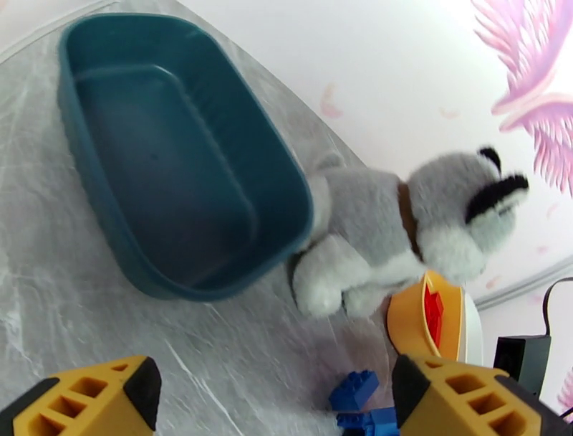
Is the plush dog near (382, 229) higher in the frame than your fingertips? Yes
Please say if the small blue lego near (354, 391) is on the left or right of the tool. Right
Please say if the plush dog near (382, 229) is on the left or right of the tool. Right
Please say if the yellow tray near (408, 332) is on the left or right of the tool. Right
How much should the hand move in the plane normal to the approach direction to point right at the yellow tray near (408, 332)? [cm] Right by 16.7 centimetres / down by 19.5 centimetres
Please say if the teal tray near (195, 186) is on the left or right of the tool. Left
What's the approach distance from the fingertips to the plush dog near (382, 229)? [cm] 14.7 centimetres
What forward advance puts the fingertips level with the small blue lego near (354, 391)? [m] 0.090 metres
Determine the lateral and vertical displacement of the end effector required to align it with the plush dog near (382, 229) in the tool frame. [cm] Right by 8.3 centimetres / down by 2.5 centimetres
